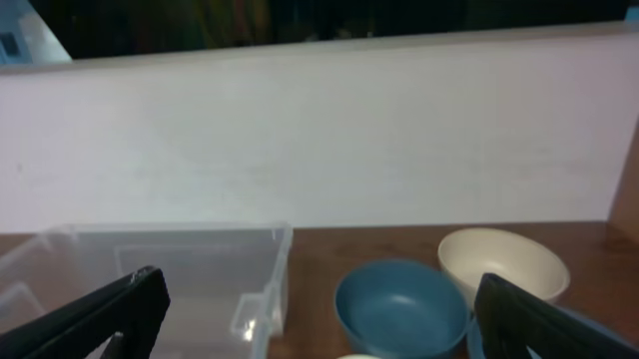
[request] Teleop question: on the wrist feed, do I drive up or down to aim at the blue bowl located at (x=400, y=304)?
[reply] Down, toward the blue bowl located at (x=400, y=304).
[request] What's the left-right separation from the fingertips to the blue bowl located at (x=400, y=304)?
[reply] Roughly 4.9 inches to the right for the blue bowl located at (x=400, y=304).
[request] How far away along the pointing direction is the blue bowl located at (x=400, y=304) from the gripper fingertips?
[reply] It's 11.4 inches.
